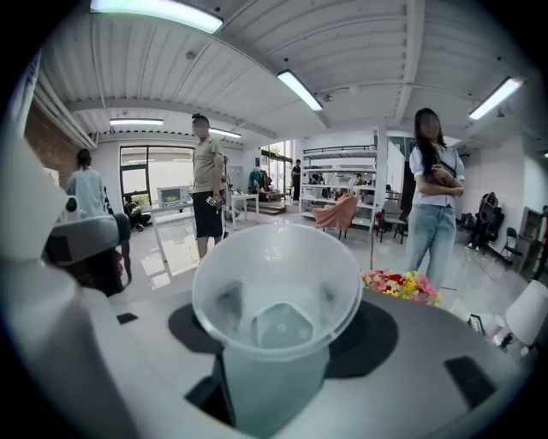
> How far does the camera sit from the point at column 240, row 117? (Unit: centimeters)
288 centimeters
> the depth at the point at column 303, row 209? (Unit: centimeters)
406 centimeters
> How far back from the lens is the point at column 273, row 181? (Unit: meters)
6.51 meters
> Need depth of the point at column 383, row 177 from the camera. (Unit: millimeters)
2464 millimeters
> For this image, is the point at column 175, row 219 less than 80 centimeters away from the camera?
No
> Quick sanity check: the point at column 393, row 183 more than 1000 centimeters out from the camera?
No
